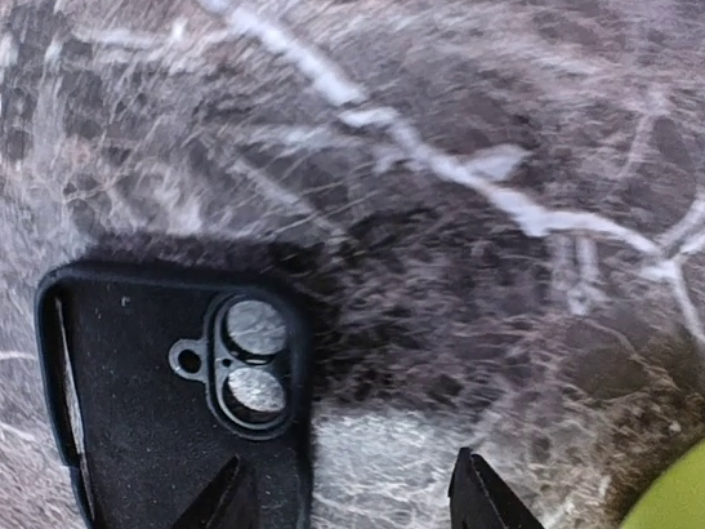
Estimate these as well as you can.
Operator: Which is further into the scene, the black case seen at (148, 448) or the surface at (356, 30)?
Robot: the black case seen at (148, 448)
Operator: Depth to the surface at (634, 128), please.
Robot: 95 millimetres
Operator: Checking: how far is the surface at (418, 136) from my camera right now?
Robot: 97 millimetres
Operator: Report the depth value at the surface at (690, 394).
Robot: 112 millimetres
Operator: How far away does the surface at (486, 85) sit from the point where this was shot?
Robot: 94 millimetres
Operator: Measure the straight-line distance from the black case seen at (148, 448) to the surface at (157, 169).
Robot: 82 millimetres
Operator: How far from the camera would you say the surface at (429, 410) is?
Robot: 112 millimetres
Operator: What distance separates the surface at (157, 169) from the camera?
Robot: 100 millimetres
